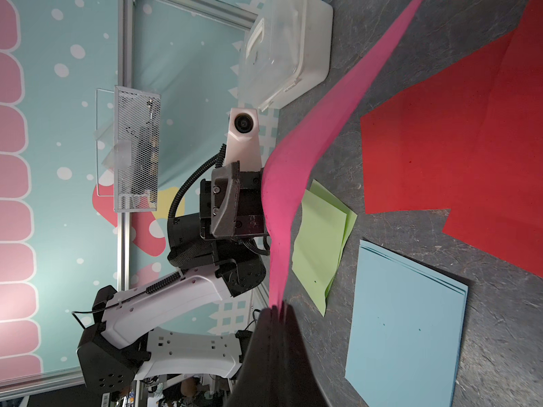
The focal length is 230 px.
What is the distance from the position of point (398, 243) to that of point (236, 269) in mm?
229

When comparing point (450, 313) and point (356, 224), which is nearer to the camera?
point (450, 313)

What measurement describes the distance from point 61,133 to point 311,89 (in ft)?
2.027

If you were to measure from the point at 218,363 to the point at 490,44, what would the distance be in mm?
581

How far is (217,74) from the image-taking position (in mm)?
653

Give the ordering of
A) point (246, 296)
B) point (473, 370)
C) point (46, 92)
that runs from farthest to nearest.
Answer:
point (246, 296)
point (46, 92)
point (473, 370)

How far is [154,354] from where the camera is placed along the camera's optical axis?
0.388 metres

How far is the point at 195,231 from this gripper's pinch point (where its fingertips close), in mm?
232

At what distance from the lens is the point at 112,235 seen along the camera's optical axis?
2.156 feet

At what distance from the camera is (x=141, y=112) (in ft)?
1.603

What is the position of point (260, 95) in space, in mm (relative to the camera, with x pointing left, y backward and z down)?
(27, -562, -252)

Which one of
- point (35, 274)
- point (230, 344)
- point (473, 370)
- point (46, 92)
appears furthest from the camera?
point (35, 274)

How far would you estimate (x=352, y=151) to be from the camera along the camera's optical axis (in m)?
0.392

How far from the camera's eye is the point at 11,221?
0.569 metres

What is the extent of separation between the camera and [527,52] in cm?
19.1

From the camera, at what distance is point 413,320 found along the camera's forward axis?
281mm

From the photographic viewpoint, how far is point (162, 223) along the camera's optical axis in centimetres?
69.8

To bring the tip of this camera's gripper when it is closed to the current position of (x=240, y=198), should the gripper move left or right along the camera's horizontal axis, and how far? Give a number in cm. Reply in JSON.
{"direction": "left", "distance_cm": 3.5}

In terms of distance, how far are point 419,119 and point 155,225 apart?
693 millimetres

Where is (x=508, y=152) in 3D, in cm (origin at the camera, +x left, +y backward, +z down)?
(-21.5, -20.3, -4.3)

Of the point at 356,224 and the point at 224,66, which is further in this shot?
the point at 224,66

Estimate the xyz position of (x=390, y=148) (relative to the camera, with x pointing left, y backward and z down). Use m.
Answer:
(-0.168, -0.317, -0.072)

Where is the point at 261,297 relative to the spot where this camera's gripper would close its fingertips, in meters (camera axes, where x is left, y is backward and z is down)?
(0.033, -0.668, 0.243)

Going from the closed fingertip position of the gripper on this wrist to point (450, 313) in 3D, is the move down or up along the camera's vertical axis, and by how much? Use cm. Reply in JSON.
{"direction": "down", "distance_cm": 6.1}

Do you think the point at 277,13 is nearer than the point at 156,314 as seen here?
No

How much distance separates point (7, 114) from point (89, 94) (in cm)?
16.9

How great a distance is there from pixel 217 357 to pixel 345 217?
1.147 ft
